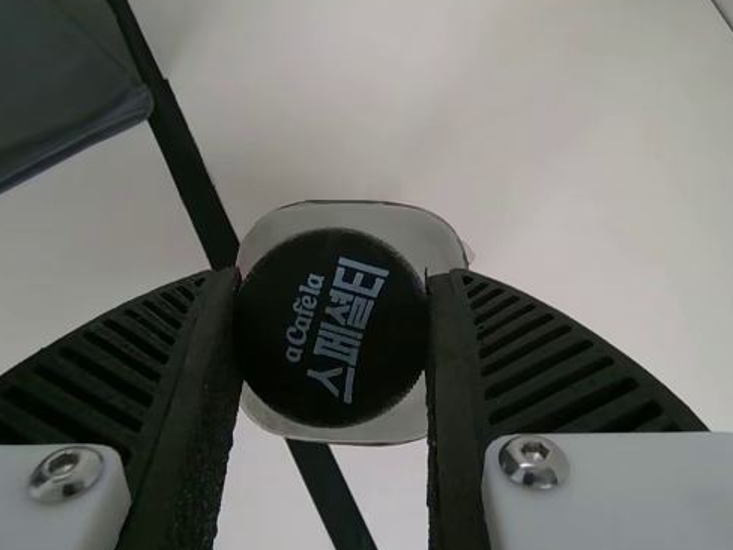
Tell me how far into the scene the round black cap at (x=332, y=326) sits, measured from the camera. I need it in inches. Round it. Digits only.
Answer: 4
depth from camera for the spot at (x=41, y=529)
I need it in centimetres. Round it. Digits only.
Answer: 6
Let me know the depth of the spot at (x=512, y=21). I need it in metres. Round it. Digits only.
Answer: 0.33
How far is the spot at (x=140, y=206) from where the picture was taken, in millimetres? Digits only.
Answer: 321
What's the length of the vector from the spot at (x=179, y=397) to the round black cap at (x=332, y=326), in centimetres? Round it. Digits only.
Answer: 3
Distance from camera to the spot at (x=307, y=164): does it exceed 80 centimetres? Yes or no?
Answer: No.
